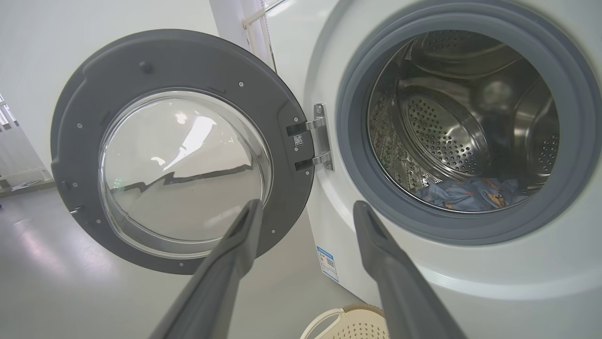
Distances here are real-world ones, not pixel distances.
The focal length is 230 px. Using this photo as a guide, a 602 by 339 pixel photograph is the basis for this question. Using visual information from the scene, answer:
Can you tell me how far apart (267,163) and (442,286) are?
356 mm

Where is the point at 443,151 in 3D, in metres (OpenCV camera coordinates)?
(0.377, -0.044, 0.600)

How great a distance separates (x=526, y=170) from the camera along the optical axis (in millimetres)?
477

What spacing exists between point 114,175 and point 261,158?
229 millimetres

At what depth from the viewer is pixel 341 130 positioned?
0.419 meters

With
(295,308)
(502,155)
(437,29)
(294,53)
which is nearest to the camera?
(437,29)

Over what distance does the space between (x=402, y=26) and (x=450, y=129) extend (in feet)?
1.307

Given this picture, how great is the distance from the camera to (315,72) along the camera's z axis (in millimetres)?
406

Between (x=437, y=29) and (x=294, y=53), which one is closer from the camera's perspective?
(x=437, y=29)

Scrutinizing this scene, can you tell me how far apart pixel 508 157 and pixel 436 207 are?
258 millimetres

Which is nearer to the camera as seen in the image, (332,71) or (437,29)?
(437,29)

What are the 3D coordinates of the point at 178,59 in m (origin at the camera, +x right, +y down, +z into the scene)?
(-0.183, -0.163, 0.341)

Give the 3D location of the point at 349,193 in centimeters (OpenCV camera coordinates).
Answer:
(10.0, 5.1, 47.1)

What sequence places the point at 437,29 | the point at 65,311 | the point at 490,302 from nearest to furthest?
the point at 437,29, the point at 490,302, the point at 65,311

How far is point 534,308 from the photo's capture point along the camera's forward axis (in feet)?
0.881

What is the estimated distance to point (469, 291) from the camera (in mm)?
336

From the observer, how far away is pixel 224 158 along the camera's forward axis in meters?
0.374

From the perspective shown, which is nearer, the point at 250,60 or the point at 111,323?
the point at 250,60

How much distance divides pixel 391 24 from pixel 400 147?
0.398m

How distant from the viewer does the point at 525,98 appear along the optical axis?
44.2 cm

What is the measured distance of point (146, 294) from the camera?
74.6cm

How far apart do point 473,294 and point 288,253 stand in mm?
568

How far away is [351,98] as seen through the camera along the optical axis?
0.378 m
